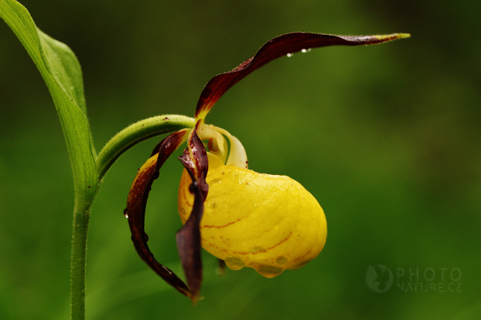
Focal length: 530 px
(1) How wide must the gripper open to fit around the yellow pouch-shaped lip, in mm? Number only.
Solution: 20
(2) For a two-finger grasp, how wide is the green stem at pixel <138, 137>, in mm? Number only.
Solution: 4
(3) I'd like the real length of the yellow pouch-shaped lip, please. (Unit: mm) Number only.
Solution: 31
(4) What would the dark maroon petal at pixel <276, 53> measure tip to tip, in mm? Number only.
Solution: 45
(5) Give me a length estimate for the white inner flower part at pixel <222, 145>. (Unit: mm) Number only.
Solution: 14
